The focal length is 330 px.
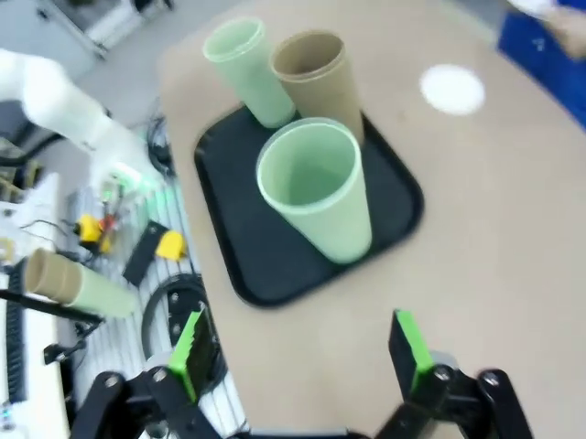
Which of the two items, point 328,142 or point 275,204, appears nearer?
point 275,204

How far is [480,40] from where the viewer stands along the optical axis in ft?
1.475

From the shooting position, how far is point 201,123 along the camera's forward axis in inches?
22.70

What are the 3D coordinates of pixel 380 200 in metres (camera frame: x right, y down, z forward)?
(0.106, -0.036, 0.403)

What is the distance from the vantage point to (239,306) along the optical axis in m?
0.415

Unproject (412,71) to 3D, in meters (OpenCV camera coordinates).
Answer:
(0.187, -0.253, 0.467)

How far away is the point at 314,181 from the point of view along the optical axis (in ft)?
1.117

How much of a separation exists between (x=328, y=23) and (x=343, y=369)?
2.037 ft

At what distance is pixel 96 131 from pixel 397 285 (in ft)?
2.265

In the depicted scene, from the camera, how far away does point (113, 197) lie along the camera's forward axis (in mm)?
743

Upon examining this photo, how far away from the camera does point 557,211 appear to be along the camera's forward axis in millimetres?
320

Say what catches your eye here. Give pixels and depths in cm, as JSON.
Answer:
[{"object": "coaster", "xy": [450, 89], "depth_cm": 43.3}]

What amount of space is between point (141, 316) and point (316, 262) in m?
0.452

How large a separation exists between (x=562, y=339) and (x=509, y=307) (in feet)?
0.265

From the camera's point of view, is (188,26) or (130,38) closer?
(188,26)

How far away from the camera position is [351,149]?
27.1cm

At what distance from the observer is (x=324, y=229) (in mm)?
284

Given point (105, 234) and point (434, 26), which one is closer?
point (434, 26)
